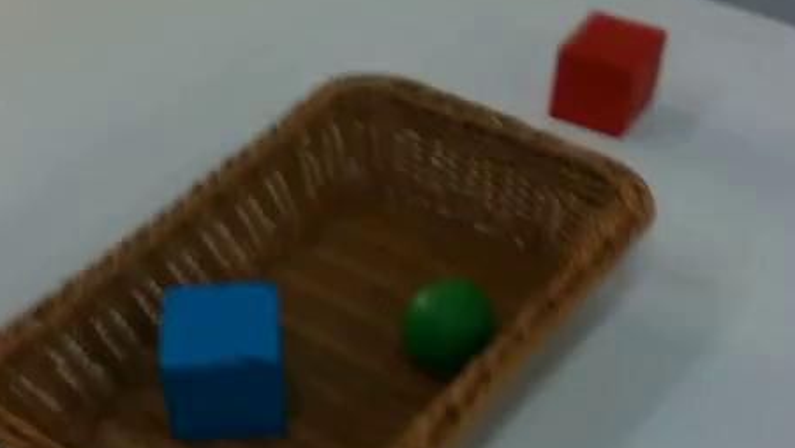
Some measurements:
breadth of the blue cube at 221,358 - 5.1 cm.
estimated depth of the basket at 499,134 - 54.4 cm.
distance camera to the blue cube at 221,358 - 44.0 cm.
